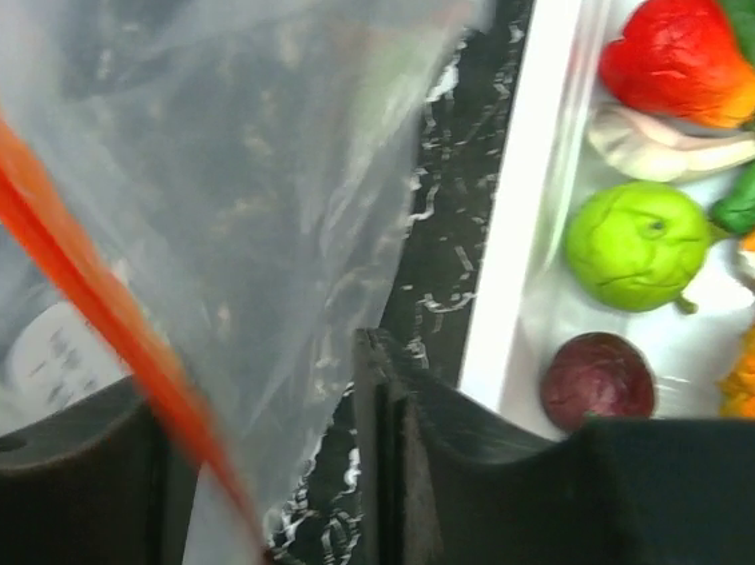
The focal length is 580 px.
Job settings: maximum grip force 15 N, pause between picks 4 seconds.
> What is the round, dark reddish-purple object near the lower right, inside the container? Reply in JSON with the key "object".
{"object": "a round, dark reddish-purple item that looks like a fruit or vegetable"}
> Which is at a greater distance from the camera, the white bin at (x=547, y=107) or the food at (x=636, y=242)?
the food
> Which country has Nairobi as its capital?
Kenya
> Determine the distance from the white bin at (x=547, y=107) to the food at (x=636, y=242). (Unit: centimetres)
roughly 9.6 centimeters
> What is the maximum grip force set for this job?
15 N
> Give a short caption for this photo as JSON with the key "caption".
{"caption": "A gripper beside a clear plastic bag and a tray of colourful produce"}
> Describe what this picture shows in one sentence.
A gripper with dark jaws is over a black marbled surface, with a clear plastic bag that has an orange-red edge on the left and a white tray of colourful toy-like fruit and vegetables on the right.
